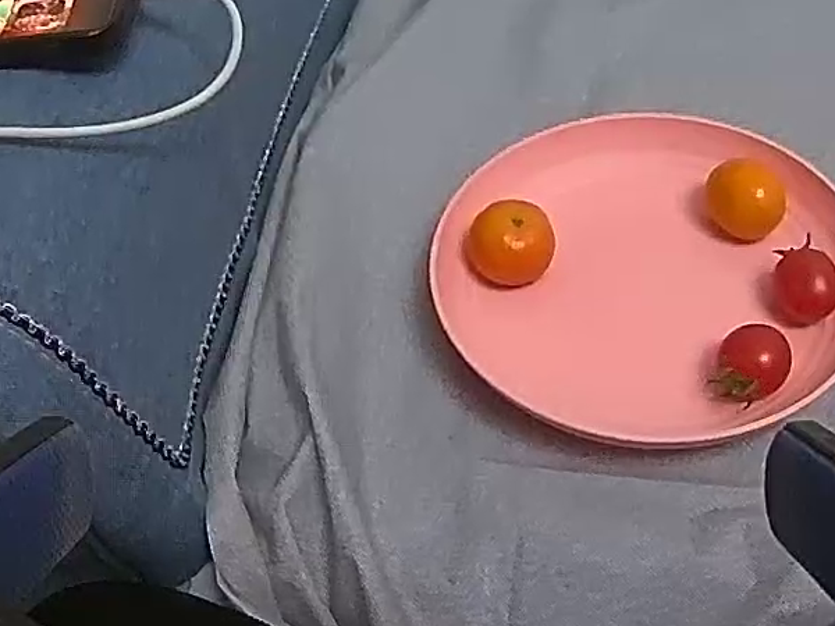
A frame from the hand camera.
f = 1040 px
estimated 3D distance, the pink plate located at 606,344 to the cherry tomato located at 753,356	6.8 cm
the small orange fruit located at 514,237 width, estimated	4.0 cm
